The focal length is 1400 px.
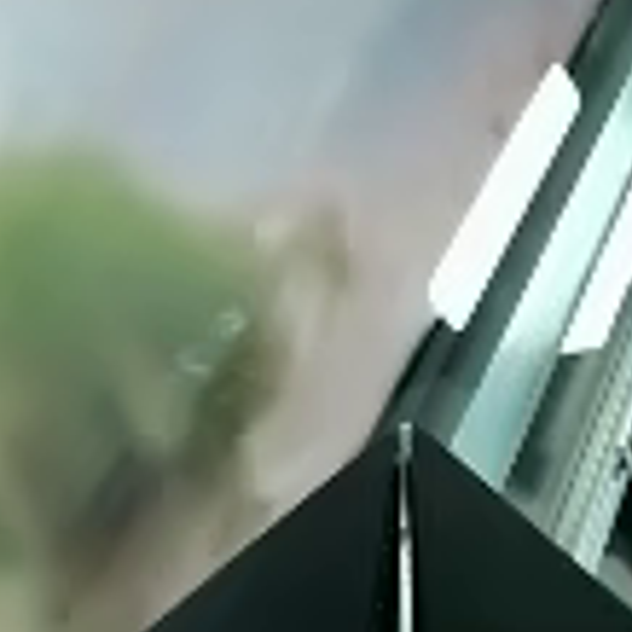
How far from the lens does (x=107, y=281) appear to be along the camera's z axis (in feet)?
1.750

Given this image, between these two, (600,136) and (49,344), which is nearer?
(49,344)

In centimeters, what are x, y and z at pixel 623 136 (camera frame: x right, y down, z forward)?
(18.6, -10.9, 83.3)

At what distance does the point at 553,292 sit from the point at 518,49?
144mm

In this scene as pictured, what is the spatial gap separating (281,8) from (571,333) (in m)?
0.256

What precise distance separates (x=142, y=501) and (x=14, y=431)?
6.4 cm

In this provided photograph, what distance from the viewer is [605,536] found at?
2.385ft

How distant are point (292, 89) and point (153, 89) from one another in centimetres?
8.7

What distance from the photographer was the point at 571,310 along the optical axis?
763mm

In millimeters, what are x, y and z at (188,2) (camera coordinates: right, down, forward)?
(-53, -131, 583)

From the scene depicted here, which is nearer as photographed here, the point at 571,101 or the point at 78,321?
the point at 78,321

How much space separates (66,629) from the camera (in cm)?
50.1

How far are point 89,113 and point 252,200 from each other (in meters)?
0.092

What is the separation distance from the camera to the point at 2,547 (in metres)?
0.485

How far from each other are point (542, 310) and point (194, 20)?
10.35 inches

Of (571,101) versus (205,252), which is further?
(571,101)

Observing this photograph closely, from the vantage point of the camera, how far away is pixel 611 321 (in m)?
0.803

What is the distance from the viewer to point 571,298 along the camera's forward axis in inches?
30.10

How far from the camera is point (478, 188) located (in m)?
0.740

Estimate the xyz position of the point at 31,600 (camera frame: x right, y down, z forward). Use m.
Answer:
(-0.098, 0.098, 0.490)

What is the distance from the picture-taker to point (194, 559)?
0.551 m
